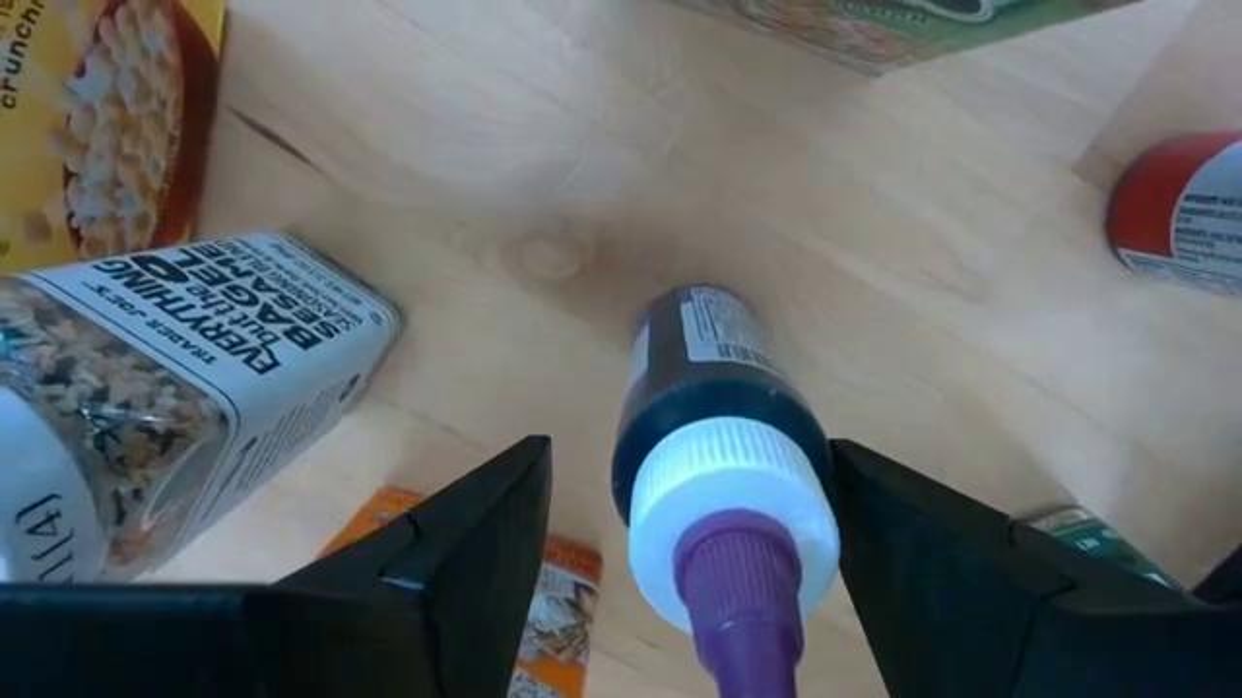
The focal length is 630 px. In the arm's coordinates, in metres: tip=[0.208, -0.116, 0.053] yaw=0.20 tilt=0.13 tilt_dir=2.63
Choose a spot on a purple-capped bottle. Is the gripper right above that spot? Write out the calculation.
Purple-capped bottle: at (703, 456)
Going straight down, the gripper lands at: (684, 465)
Gap right in the image ≈ 0.002 m
Gap up in the image ≈ 0.015 m
Image right, in the arm's axes = (cos(yaw), sin(yaw)) = (cos(0.20), sin(0.20)) = (0.980, 0.199)
Image up, in the arm's axes = (-sin(yaw), cos(yaw)) = (-0.199, 0.980)
Move = gap right × image right + gap up × image up = 0.002 × (0.980, 0.199) + 0.015 × (-0.199, 0.980) = (-0.001, 0.015) m
New position = tip + move = (0.208, -0.116) + (-0.001, 0.015) = (0.207, -0.101) m
Distance to move = √((-0.001)² + 0.015²) = 0.015 m
Lined up (within 0.02 m)? 0.015 < 0.02, so yes
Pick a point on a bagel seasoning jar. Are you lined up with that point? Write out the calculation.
Bagel seasoning jar: at (158, 388)
Going straight down, the gripper lands at: (684, 465)
Gap right in the image ≈ -0.082 m
Gap up in the image ≈ 0.017 m
Image right, in the arm's axes = (cos(yaw), sin(yaw)) = (cos(0.20), sin(0.20)) = (0.980, 0.199)
Image up, in the arm's axes = (-sin(yaw), cos(yaw)) = (-0.199, 0.980)
Move = gap right × image right + gap up × image up = -0.082 × (0.980, 0.199) + 0.017 × (-0.199, 0.980) = (-0.084, 0.000) m
New position = tip + move = (0.208, -0.116) + (-0.084, 0.000) = (0.124, -0.116) m
Distance to move = √((-0.084)² + 0.000²) = 0.084 m
Lined up (within 0.02 m)? 0.084 ≥ 0.02, so no
